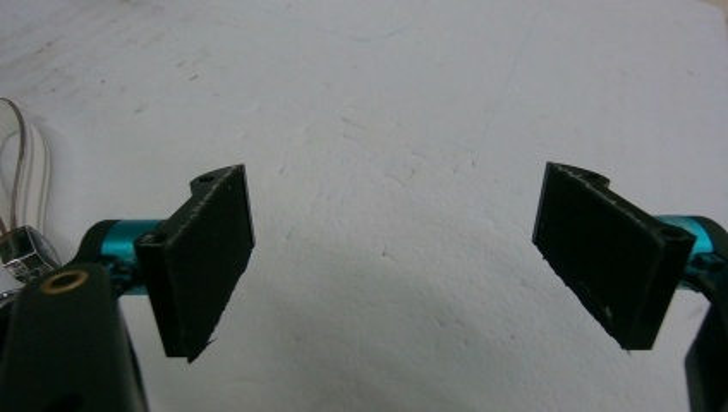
> Which object, the point at 643,316 or the point at 134,45, has more distance to the camera?
point at 134,45
> Guess how far the point at 656,155 is from the lens. Measure in centimeters. Just the number.
18.3
> Estimate the camera's range to the point at 557,158. Measure in centimeters. Just the number.
17.7
> More than 14 cm between the camera and the point at 308,74?
yes
> How far off is the point at 97,182 from whoever took this picture? Measure in centimeters. Just the number.
15.3
